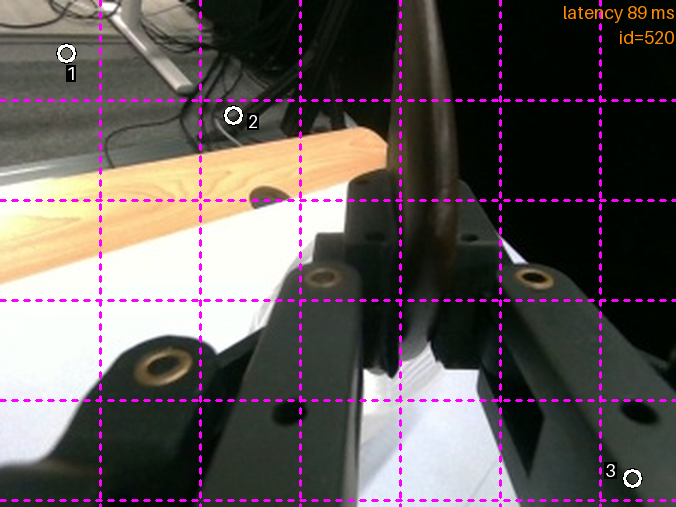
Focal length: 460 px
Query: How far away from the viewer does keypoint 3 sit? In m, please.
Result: 0.04
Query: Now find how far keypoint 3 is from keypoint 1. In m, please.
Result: 1.82
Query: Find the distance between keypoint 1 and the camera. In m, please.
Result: 1.49
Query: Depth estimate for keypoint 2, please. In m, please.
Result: 1.66
